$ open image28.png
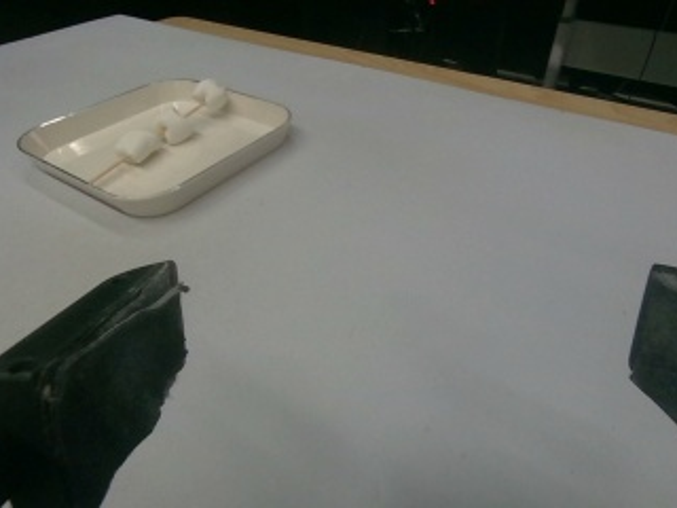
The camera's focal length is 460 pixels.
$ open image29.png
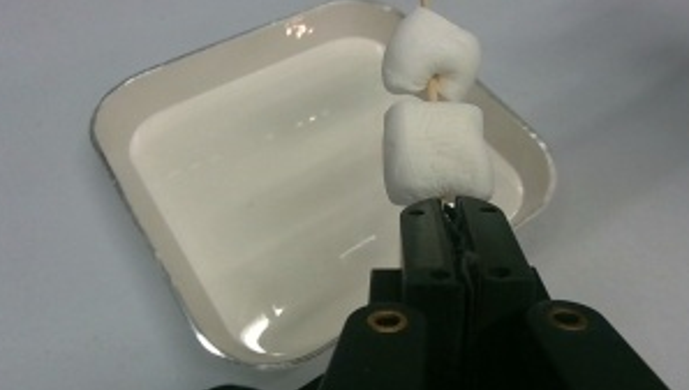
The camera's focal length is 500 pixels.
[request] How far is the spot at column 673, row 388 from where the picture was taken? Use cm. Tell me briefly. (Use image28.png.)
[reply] Roughly 7 centimeters from the viewpoint.
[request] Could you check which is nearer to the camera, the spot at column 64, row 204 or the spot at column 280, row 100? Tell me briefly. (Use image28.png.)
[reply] It looks like the spot at column 64, row 204 is nearer.
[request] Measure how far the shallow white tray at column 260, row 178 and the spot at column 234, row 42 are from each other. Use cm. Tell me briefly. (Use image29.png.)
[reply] They're about 7 centimeters apart.
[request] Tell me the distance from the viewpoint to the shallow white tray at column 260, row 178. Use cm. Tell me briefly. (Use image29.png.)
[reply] Close to 22 centimeters.
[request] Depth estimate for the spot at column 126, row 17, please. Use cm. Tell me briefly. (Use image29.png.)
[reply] Depth: 29 centimeters.
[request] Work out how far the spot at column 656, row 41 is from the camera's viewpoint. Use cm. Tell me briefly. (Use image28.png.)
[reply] Depth: 131 centimeters.
